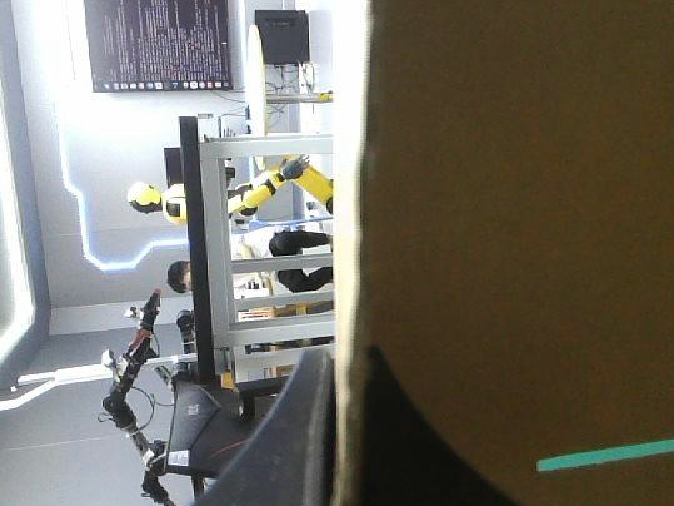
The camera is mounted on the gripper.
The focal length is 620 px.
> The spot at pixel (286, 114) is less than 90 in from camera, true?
no
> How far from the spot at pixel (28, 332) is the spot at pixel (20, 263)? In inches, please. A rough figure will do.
21 in
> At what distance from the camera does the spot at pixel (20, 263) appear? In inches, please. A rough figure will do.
181 in
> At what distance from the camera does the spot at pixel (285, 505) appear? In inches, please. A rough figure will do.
3 in
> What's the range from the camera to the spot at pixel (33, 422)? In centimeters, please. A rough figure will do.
398 cm
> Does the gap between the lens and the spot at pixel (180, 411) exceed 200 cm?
no
